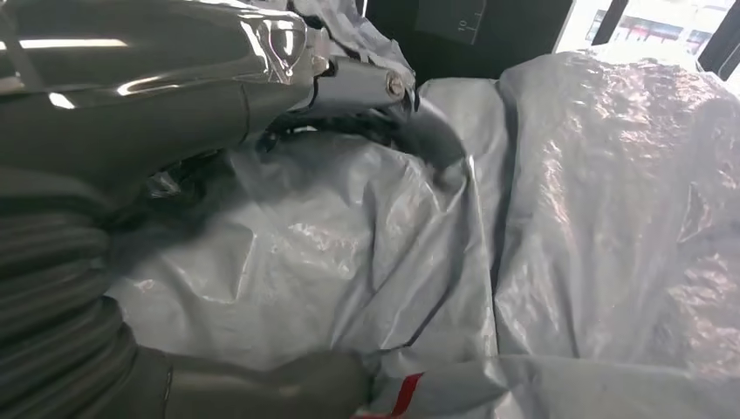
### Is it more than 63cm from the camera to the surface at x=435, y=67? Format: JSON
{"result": false}

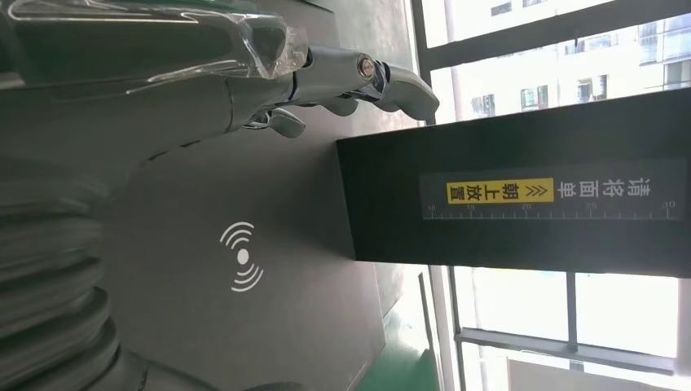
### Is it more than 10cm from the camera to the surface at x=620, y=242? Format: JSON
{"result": true}

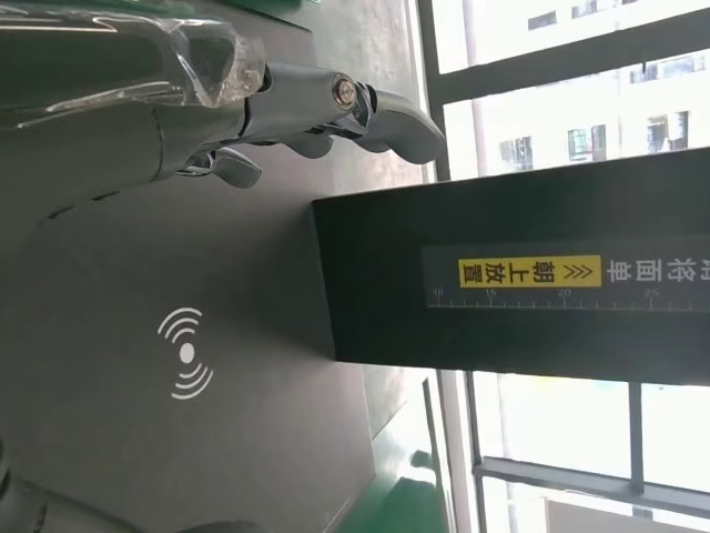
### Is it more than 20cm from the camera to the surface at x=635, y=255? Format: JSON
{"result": true}

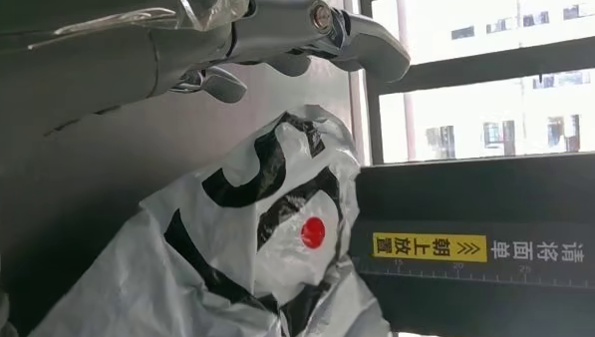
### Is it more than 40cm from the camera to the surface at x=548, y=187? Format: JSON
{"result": false}

